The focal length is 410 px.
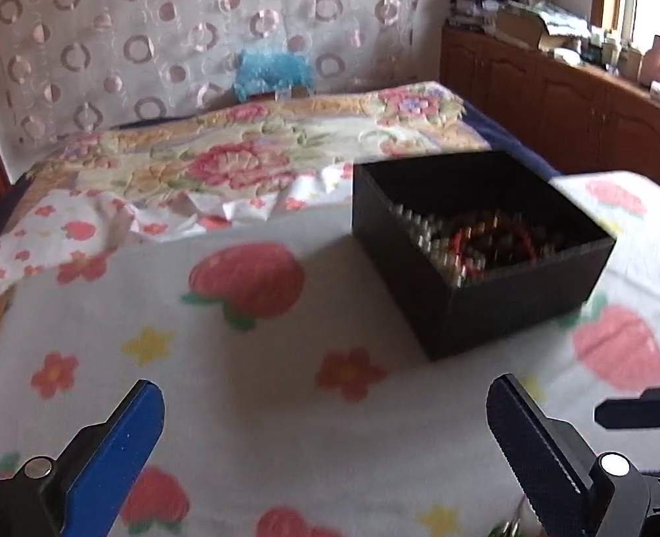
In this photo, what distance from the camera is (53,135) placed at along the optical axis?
162.3 cm

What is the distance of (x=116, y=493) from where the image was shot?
0.073m

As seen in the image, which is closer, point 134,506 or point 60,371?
point 134,506

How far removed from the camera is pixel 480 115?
1248 millimetres

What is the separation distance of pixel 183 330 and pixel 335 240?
0.409 feet

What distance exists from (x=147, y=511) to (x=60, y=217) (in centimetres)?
82.4

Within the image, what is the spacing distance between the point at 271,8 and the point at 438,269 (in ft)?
6.479

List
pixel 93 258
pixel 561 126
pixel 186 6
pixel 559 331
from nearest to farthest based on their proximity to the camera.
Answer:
1. pixel 559 331
2. pixel 93 258
3. pixel 561 126
4. pixel 186 6

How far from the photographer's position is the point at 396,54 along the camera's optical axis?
1.940m

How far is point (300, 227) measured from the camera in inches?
11.97

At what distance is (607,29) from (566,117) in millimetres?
649

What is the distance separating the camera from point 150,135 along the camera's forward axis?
115.0cm

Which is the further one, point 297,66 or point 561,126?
point 297,66

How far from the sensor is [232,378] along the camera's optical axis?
20.2 cm

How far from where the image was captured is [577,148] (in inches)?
52.97

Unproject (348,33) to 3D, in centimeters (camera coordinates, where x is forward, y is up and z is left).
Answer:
(181.3, 119.8, -9.6)

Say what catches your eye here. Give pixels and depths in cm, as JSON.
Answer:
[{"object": "black box", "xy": [484, 251], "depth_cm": 25.4}]

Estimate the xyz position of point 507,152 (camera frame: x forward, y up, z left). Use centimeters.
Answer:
(28.2, 8.9, -13.7)
